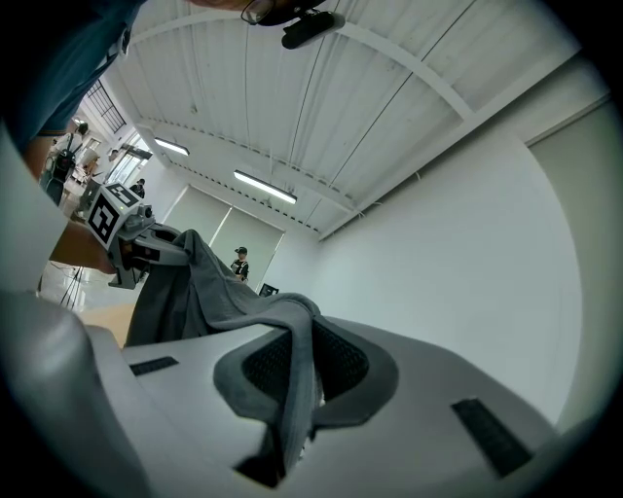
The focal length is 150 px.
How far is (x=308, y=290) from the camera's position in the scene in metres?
3.376

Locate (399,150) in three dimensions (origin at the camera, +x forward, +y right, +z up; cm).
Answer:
(109.4, 81.1, 90.6)

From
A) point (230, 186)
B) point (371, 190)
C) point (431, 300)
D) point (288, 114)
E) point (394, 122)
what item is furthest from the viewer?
point (230, 186)

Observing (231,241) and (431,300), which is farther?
(231,241)

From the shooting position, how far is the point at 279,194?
2062 mm

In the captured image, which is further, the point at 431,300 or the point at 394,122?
the point at 394,122

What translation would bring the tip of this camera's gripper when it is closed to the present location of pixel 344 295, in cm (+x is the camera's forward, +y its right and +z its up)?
(154.6, 38.3, -50.2)

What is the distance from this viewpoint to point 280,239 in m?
3.604

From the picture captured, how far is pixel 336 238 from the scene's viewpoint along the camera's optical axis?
2.862 metres

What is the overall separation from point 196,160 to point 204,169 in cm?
33.8

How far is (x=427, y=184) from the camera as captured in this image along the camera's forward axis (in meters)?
0.982

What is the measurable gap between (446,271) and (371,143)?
4.134ft

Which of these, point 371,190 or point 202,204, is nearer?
point 371,190

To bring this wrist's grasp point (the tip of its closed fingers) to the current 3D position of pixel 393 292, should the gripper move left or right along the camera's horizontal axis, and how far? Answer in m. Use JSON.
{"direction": "right", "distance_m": 0.601}

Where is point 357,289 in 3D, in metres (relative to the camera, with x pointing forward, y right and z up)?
(1.439, 0.469, -0.426)

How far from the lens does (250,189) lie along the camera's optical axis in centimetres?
298.3

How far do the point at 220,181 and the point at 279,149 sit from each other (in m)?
2.396

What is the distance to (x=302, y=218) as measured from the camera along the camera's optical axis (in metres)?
3.343

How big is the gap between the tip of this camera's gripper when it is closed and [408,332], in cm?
92.1

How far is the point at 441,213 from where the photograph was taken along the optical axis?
2.550 ft

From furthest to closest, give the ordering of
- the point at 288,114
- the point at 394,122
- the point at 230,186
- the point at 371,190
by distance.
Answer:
the point at 230,186 > the point at 371,190 > the point at 288,114 > the point at 394,122

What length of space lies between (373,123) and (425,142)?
0.467 meters

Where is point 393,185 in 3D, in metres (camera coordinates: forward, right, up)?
(1.309, 0.826, 0.635)

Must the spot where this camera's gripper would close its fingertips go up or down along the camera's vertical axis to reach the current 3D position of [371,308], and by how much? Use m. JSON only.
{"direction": "down", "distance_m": 0.449}

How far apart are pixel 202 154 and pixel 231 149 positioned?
112.3 centimetres

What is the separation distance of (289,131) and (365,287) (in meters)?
1.839

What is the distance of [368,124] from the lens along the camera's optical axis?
1.005 meters
